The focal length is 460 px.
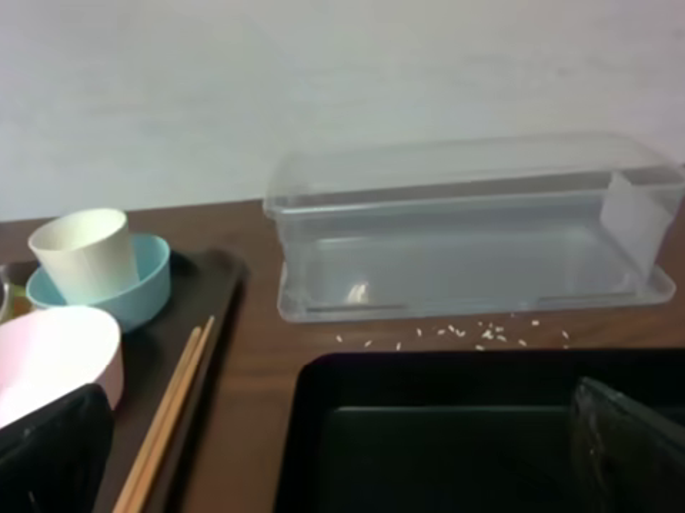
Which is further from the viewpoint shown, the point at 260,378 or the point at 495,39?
the point at 495,39

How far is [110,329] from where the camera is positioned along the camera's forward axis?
1.051 feet

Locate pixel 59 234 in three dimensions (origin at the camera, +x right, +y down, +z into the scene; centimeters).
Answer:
(-23.3, -1.8, 37.2)

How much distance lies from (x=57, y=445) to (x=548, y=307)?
0.375 meters

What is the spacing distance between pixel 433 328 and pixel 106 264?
0.260m

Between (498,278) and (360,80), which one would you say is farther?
(360,80)

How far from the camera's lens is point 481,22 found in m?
0.517

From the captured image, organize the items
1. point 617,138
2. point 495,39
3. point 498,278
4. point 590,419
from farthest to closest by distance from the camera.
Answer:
point 617,138, point 495,39, point 498,278, point 590,419

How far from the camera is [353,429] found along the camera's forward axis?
29.3 cm

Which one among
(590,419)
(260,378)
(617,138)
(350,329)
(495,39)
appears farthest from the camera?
(617,138)

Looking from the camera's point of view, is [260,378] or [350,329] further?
[350,329]

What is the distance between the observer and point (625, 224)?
0.423 m

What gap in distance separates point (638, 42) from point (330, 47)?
351mm

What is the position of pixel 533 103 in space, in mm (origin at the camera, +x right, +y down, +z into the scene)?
(231, -186, 565)

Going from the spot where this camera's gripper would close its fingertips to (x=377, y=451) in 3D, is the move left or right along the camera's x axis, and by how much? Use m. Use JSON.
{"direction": "right", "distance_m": 0.024}

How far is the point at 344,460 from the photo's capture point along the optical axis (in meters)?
0.274

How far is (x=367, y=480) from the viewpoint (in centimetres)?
26.3

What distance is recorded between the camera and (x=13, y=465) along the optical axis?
0.067 m

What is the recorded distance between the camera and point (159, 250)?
42.7 cm

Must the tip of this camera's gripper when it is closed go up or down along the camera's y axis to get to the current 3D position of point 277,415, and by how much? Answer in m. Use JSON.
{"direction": "down", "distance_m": 0.073}

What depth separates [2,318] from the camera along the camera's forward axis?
37.1 cm

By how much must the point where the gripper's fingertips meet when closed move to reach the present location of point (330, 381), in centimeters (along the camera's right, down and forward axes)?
(-0.5, 4.6, 20.4)

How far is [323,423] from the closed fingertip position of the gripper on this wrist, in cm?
21.6

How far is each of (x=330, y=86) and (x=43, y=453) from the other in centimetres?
53.4

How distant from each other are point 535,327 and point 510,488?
14.5 centimetres

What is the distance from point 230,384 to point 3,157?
49.5 cm

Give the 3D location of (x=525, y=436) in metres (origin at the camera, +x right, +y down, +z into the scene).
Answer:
(0.110, 0.108, 0.280)
